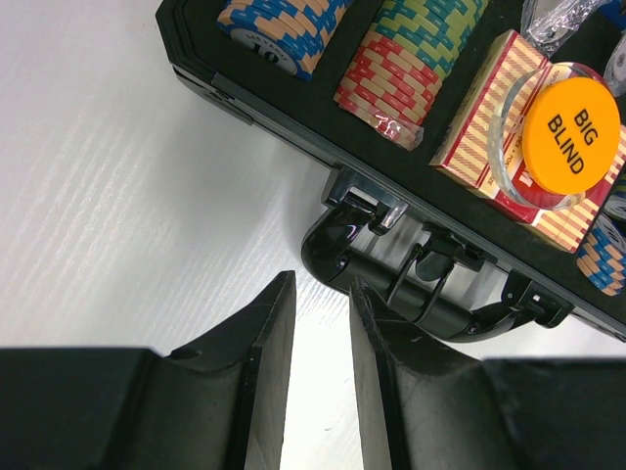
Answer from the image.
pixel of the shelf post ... Not in this picture.
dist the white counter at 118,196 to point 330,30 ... 5.0 inches.
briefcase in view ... Yep.
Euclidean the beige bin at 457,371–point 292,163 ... Beige bin not visible.
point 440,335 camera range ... 9.1 inches.
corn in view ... Nope.
